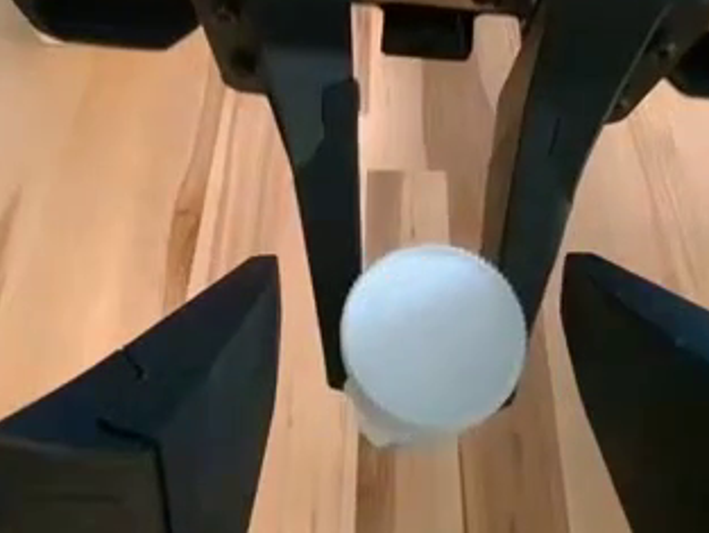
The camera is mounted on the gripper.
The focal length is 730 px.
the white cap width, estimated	2.7 cm
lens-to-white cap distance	10.6 cm
